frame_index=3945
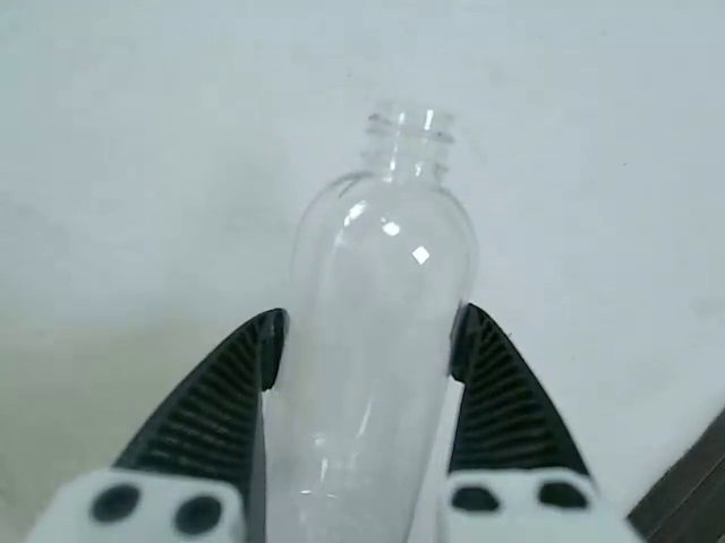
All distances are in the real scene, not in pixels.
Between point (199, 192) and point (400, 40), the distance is 9.6 centimetres.
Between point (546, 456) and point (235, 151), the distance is 15.1 centimetres.
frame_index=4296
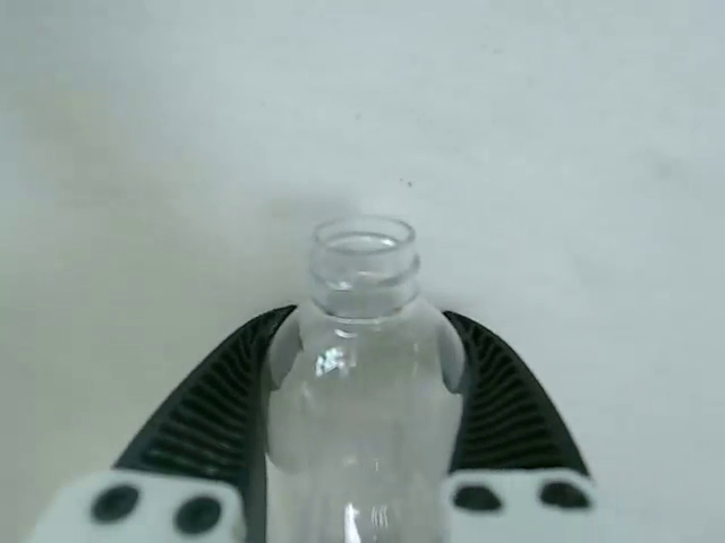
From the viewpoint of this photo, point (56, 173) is 13.3 centimetres away.
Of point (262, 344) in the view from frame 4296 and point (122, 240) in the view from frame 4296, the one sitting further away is point (122, 240) in the view from frame 4296.
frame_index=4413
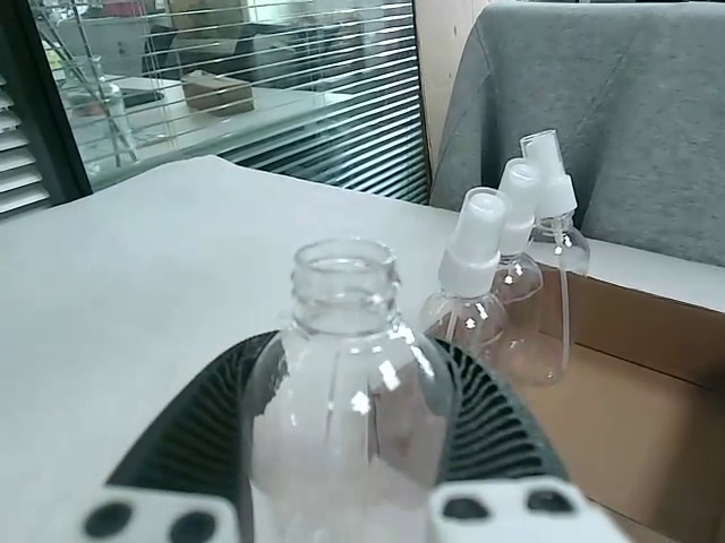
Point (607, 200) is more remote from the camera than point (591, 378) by 11.7 centimetres.
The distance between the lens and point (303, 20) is 86.5 centimetres.
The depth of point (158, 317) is 40.3 centimetres.
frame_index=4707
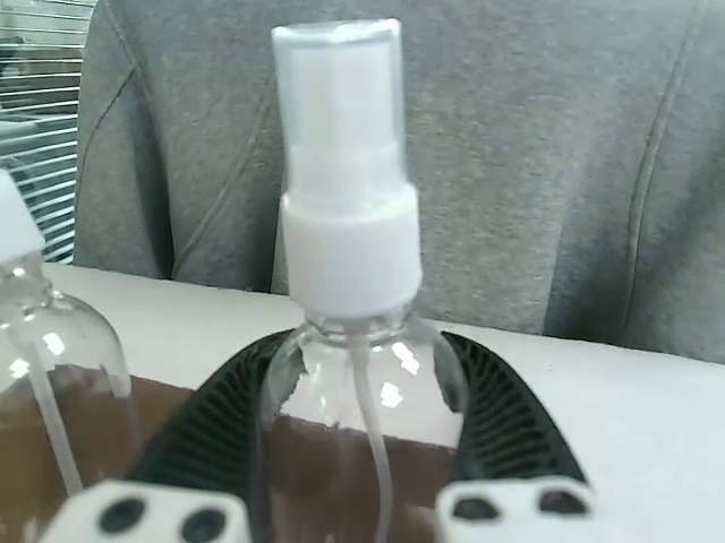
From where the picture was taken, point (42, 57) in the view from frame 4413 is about 55.2 centimetres away.
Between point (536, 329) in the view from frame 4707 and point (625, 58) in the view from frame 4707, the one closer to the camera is point (625, 58) in the view from frame 4707.
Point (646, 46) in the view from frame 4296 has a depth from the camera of 11.6 centimetres.
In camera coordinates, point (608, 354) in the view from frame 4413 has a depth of 31.5 centimetres.
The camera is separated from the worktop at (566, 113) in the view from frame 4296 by 12.2 centimetres.
